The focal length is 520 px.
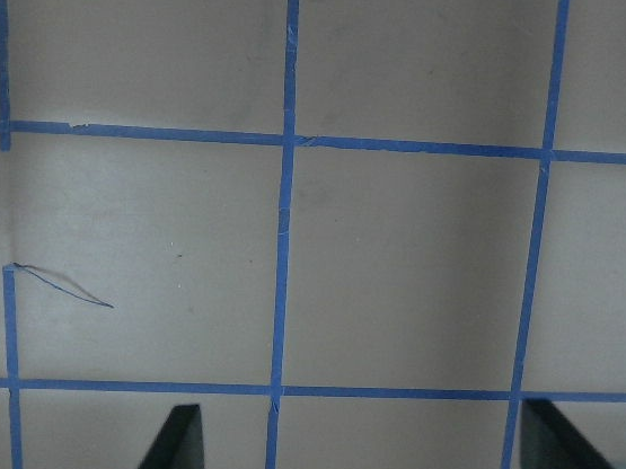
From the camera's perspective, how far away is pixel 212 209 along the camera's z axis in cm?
47.5

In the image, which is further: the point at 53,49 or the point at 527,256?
the point at 527,256

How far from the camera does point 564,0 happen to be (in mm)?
455

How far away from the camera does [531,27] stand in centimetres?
45.8

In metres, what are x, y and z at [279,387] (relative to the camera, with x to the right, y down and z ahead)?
(-0.033, 0.148, 0.510)

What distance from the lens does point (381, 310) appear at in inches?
19.71

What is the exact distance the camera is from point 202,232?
1.570 feet

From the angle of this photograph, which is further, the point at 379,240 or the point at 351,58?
the point at 379,240

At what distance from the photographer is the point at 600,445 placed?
54.0 centimetres

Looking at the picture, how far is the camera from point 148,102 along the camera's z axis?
1.492 ft

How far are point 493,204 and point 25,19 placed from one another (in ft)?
1.442

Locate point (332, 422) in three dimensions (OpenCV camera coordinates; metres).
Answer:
(0.019, 0.185, 0.520)

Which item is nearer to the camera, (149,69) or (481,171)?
(149,69)

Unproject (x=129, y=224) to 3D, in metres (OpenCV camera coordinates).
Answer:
(-0.165, -0.009, 0.474)

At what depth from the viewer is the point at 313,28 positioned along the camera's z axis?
450 millimetres

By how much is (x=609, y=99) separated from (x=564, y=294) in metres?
0.187

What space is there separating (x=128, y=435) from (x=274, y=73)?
0.369 metres

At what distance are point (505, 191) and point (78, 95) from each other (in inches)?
15.38

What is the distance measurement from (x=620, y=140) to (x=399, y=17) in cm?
23.5

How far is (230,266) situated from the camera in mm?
486

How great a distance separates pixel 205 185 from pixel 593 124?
35.9 cm
